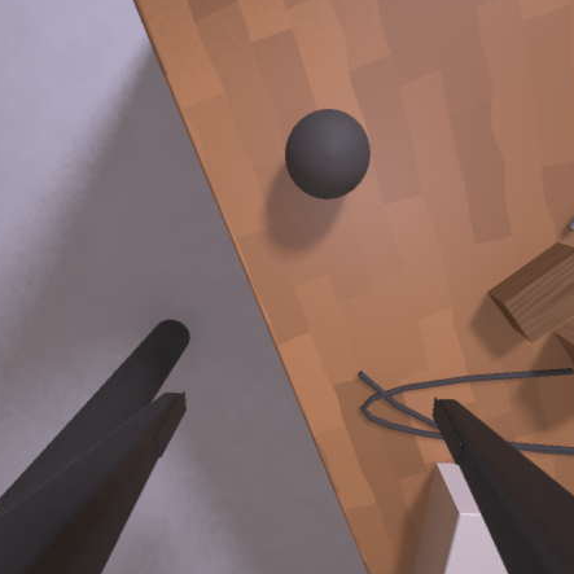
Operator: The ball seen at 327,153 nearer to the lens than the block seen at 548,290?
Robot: Yes
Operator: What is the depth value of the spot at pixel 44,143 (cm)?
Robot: Approx. 80.4 cm
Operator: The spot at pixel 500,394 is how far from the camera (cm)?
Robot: Approx. 24.8 cm
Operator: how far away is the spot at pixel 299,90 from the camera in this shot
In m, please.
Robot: Approx. 0.195 m
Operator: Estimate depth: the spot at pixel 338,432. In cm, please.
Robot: Approx. 26.2 cm
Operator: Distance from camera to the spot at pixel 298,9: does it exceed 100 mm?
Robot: Yes
